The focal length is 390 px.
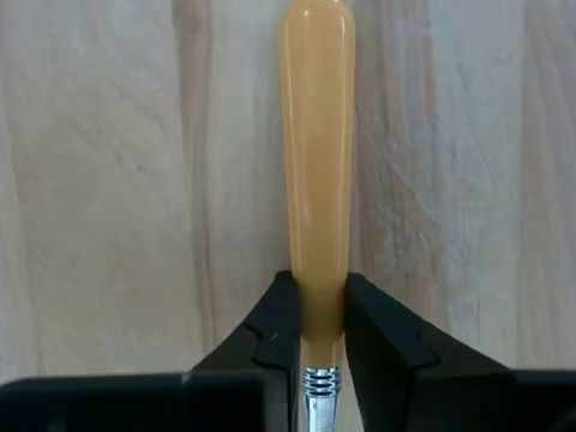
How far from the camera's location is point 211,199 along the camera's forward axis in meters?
0.095

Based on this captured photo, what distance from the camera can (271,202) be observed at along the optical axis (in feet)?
0.319

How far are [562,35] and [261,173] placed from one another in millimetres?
73

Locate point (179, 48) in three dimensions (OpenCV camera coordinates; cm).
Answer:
(-2.5, -3.8, 8.7)

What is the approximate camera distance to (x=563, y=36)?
0.281ft

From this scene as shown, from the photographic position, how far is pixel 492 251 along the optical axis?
0.315ft

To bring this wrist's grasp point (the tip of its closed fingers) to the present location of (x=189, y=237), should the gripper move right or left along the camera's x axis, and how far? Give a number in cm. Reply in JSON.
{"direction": "left", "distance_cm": 3.3}

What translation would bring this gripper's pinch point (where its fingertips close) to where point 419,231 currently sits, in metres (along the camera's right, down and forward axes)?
(0.024, -0.017, -0.015)

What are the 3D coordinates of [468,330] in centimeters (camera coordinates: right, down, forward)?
(4.7, 3.0, 10.1)

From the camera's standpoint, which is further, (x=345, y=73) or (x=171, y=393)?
(x=345, y=73)

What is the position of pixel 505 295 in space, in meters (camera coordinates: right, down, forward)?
(0.055, 0.020, 0.099)

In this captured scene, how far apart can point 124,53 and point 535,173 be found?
99 millimetres

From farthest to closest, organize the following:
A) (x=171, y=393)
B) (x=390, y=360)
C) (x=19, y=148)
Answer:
(x=19, y=148), (x=390, y=360), (x=171, y=393)

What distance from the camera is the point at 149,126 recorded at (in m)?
0.090

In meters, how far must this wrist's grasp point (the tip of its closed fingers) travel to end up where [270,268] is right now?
0.017

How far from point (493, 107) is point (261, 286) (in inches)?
2.76

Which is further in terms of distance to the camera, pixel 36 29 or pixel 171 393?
pixel 36 29

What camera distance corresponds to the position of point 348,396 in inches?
4.36

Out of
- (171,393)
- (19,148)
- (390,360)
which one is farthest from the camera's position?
(19,148)

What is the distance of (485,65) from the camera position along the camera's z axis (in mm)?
87

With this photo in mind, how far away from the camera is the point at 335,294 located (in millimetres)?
95

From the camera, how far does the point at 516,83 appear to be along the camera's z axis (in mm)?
87

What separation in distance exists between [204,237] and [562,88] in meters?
0.090

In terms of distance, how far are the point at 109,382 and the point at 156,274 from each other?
65mm

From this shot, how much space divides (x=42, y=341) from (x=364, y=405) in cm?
8.3

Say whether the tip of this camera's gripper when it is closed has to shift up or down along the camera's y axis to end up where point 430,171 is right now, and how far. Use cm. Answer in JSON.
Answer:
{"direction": "up", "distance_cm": 3.1}

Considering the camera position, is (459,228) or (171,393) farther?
(459,228)
